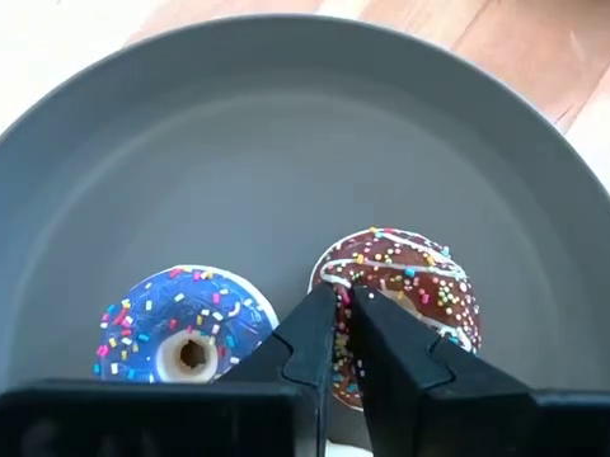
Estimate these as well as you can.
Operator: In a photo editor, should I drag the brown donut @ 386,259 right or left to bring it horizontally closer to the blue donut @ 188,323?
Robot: Left.
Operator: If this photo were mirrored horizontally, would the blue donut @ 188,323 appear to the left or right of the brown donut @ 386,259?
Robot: Right.
